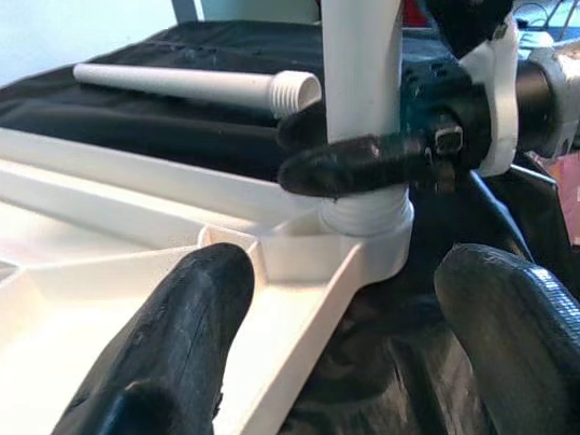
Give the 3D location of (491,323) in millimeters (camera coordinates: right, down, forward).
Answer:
(37, 19, 78)

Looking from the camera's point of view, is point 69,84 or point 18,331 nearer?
point 18,331

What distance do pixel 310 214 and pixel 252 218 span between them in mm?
49

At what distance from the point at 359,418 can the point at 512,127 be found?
0.144 m

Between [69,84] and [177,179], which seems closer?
[177,179]

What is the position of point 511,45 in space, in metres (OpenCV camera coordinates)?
(0.094, -0.073, 0.179)

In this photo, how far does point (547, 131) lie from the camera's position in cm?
21.6

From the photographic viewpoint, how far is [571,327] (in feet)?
0.204

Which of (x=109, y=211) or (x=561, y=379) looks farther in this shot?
(x=109, y=211)

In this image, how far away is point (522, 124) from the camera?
21.2 centimetres

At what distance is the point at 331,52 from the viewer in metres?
0.199

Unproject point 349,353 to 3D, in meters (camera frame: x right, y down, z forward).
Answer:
(0.029, 0.066, 0.208)

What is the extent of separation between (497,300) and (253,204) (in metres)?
0.223

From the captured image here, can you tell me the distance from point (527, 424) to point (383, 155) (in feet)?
0.467

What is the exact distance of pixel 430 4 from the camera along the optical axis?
178 mm

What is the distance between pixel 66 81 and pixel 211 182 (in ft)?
1.367

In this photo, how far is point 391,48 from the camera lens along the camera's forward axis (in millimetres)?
194

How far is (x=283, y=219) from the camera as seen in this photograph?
0.278 metres

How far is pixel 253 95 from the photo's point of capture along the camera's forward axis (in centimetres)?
36.2

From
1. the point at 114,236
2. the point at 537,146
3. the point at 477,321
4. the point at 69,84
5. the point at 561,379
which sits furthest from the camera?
the point at 69,84

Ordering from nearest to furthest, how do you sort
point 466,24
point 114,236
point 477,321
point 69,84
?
point 477,321 < point 466,24 < point 114,236 < point 69,84

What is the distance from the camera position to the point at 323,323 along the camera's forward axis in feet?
0.665

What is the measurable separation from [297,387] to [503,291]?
137mm
